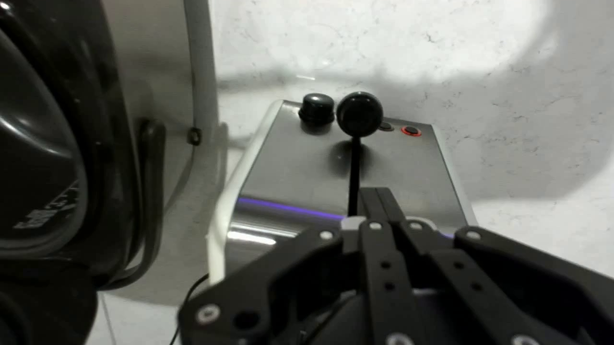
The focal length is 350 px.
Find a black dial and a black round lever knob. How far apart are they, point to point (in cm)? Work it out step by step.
Black dial: pixel (316, 109), depth ~ 26.9 cm
Black round lever knob: pixel (360, 114), depth ~ 23.2 cm
Difference across the image ~ 2.9 cm
Depth difference = 26.9 - 23.2 = 3.7 cm
Total distance = sqrt(difference across the image**2 + depth difference**2) = sqrt(2.9**2 + 3.7**2) = 4.7 cm
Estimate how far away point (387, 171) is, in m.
0.236
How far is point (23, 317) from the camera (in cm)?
23.7
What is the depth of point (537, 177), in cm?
34.8
